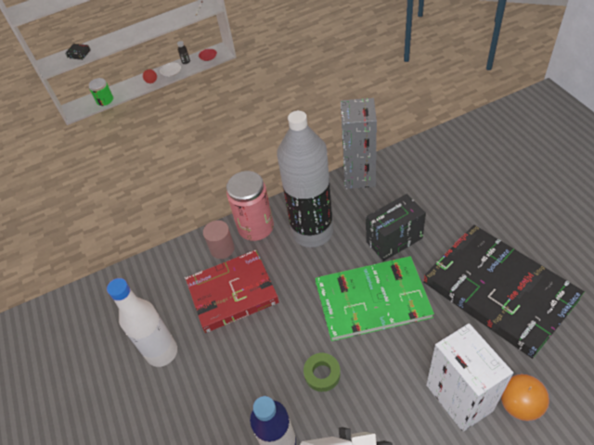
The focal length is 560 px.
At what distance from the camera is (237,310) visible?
40.50 inches

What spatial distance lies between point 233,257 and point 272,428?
0.423 metres

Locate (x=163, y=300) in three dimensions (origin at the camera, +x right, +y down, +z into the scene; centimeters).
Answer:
(-26.2, 15.4, 108.7)

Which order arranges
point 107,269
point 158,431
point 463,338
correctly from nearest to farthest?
point 463,338, point 158,431, point 107,269

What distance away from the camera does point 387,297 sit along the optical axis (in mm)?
1027

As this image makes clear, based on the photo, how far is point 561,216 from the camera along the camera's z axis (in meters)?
1.114

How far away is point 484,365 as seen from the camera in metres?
0.782

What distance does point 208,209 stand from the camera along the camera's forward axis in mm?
2230

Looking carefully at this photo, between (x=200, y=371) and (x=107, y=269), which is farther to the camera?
(x=107, y=269)

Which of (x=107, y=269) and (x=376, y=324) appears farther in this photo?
(x=107, y=269)

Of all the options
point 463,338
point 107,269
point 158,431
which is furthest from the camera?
point 107,269

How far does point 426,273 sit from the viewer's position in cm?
103.4

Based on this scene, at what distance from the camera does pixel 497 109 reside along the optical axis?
131.7 cm

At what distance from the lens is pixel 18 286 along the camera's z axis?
2092mm

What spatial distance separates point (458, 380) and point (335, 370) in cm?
22.6

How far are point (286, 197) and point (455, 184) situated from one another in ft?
1.282

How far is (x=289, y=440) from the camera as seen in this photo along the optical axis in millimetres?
843

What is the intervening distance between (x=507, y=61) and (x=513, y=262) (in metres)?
1.865

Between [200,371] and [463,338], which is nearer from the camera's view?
[463,338]

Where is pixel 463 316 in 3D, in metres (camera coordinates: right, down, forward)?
(0.300, 0.170, 1.004)

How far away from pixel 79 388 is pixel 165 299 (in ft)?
0.722

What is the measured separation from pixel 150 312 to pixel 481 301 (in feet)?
1.872

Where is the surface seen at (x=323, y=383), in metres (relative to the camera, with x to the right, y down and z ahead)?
(0.044, 0.271, 0.934)
